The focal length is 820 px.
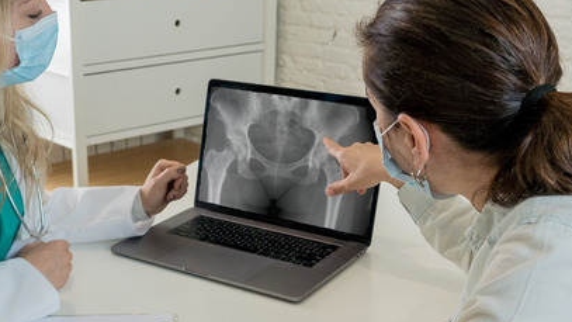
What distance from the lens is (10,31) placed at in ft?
4.06

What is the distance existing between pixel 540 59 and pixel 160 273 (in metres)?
0.71

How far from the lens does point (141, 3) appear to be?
2944 mm

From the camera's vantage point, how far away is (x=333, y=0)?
3.29 meters

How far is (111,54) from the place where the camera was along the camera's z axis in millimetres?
2900

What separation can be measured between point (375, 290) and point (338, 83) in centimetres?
212

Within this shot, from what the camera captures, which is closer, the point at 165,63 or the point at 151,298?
the point at 151,298

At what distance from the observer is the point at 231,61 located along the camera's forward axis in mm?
3335

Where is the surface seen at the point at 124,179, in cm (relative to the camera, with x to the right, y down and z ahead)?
(-67, 8, 338)

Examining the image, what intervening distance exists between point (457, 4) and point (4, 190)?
0.79 m

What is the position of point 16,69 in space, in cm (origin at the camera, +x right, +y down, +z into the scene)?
(-43, -15, 129)

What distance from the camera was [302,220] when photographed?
1.48 m

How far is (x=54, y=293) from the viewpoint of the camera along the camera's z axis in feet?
3.80

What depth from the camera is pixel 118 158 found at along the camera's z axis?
3697 mm

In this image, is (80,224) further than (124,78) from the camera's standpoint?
No

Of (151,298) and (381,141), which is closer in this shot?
(381,141)

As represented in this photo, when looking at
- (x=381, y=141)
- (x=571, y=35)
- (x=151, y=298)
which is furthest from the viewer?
(x=571, y=35)

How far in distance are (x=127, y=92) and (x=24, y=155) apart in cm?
163

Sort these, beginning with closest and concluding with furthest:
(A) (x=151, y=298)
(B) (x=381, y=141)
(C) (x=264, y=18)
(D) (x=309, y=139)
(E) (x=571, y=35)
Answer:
1. (B) (x=381, y=141)
2. (A) (x=151, y=298)
3. (D) (x=309, y=139)
4. (E) (x=571, y=35)
5. (C) (x=264, y=18)

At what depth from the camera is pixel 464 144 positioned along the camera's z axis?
0.92 meters

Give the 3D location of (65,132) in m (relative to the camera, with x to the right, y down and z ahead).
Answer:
(-0.81, -0.10, 2.96)

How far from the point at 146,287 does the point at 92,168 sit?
235 centimetres

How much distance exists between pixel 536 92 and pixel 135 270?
736mm
